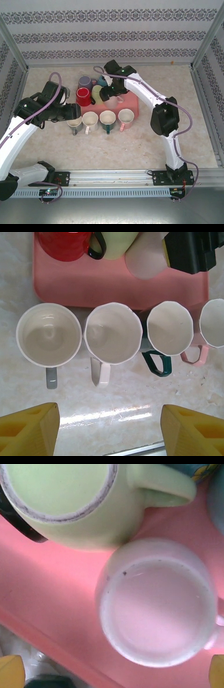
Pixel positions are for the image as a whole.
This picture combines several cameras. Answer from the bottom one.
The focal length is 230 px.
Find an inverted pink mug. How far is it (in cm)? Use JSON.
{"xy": [156, 613], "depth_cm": 11.4}
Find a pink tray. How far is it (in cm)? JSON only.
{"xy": [46, 606], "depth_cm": 22.1}
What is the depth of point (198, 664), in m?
0.21
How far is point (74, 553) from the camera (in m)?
0.21
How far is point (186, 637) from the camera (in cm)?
11.4
